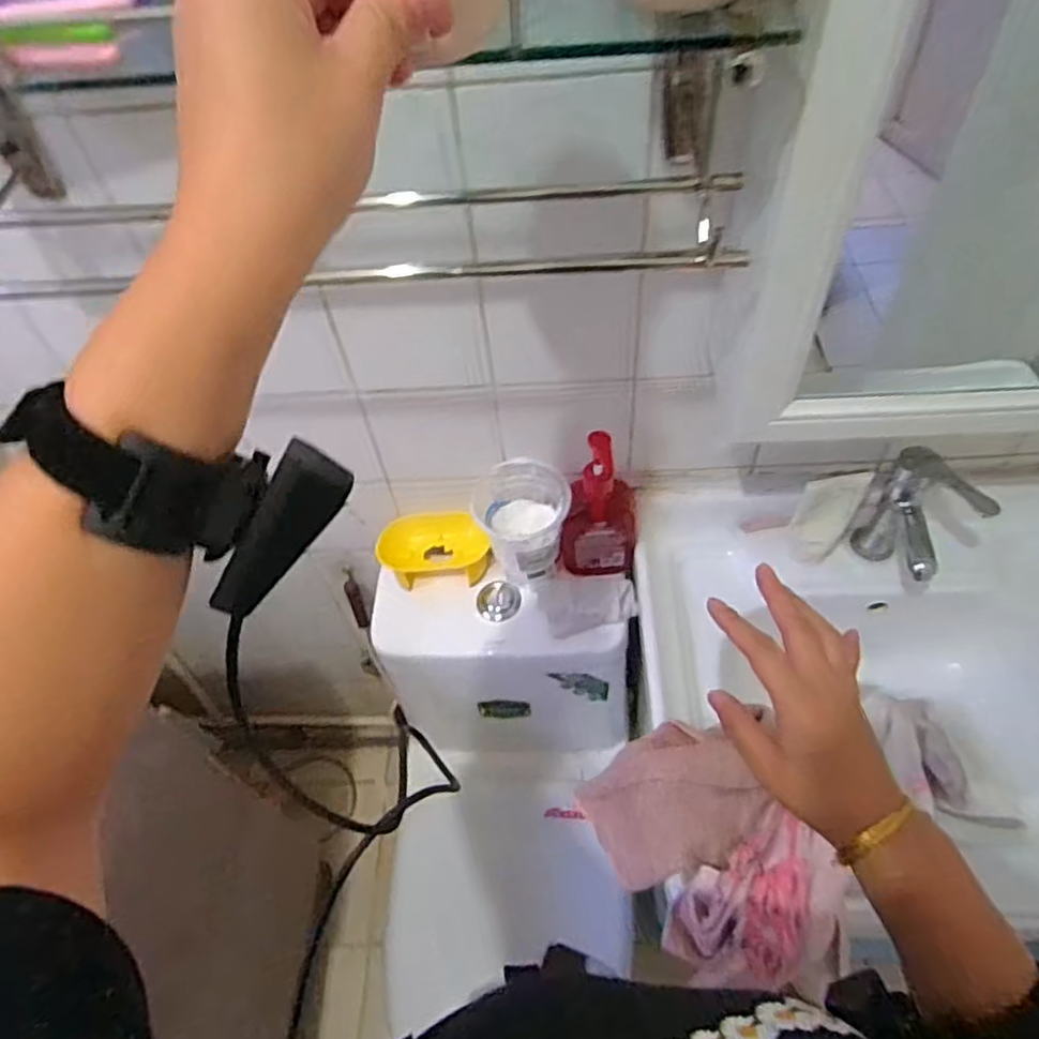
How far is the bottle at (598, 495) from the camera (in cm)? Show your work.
Edges: (604, 431), (584, 577)
Real size ≈ 17.9 cm
Apparent size = √((604 − 584)² + (577 − 431)²) = 147 px
Focal length ≈ 710 px
Distance = focal length × real size / apparent size = 710 × 17.9 / 147 = 86.5 cm
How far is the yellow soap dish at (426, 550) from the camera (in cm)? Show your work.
Edges: (375, 553), (491, 545)
Real size ≈ 15.7 cm
Apparent size = √((491 − 375)² + (553 − 545)²) = 116 px
Distance = focal length × real size / apparent size = 710 × 15.7 / 116 = 96.1 cm
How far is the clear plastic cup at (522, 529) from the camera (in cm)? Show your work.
Edges: (517, 458), (517, 584)
Real size ≈ 15.9 cm
Apparent size = 584 − 458 = 126 px
Distance = focal length × real size / apparent size = 710 × 15.9 / 126 = 89.6 cm
